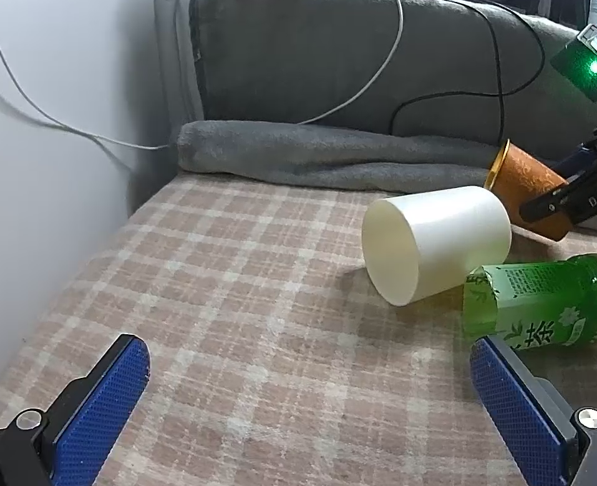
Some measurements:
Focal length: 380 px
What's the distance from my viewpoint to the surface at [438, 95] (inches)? 13
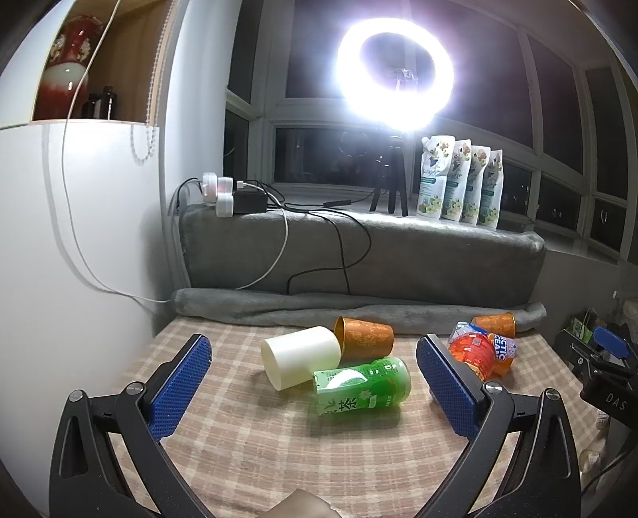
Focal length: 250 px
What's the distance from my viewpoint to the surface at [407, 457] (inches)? 8
